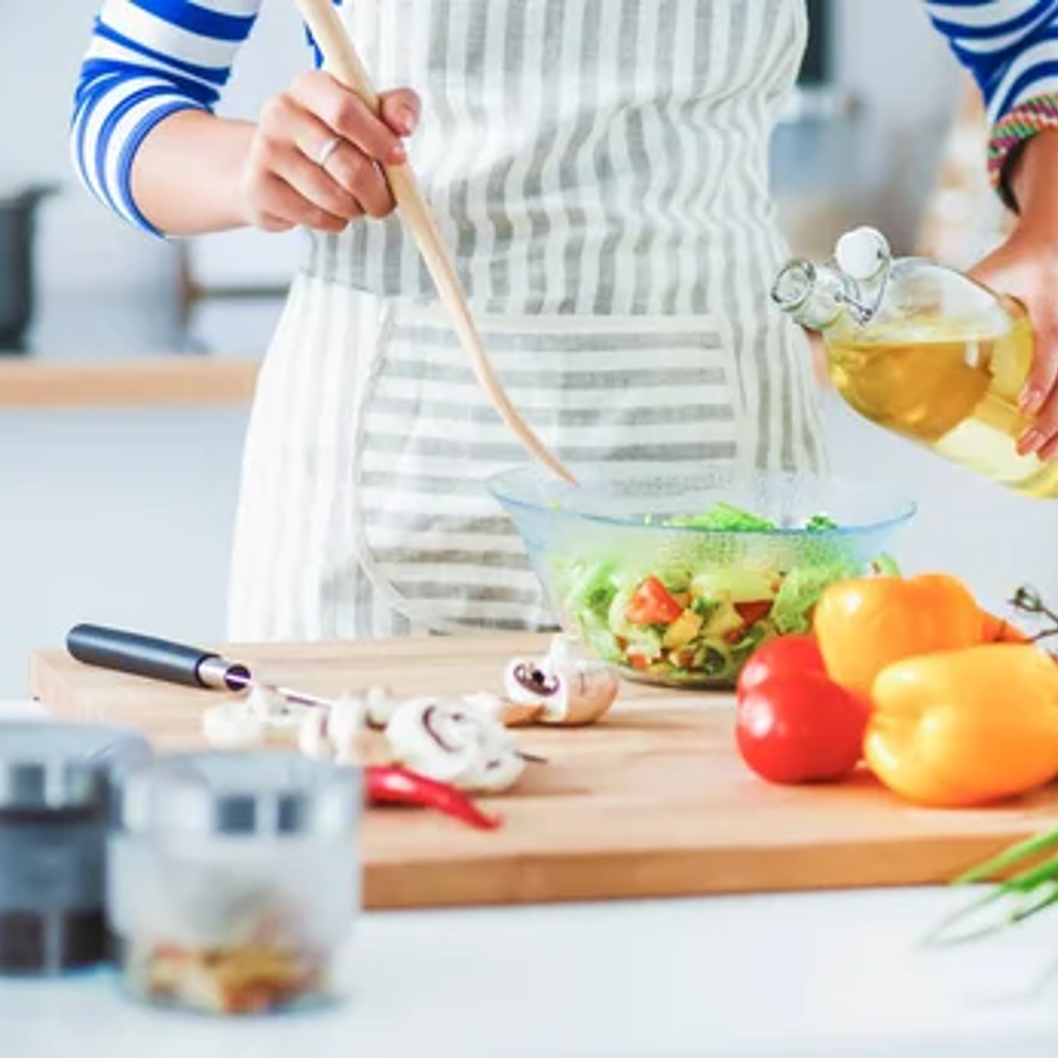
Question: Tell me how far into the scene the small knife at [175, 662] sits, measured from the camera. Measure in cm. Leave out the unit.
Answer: 217.7

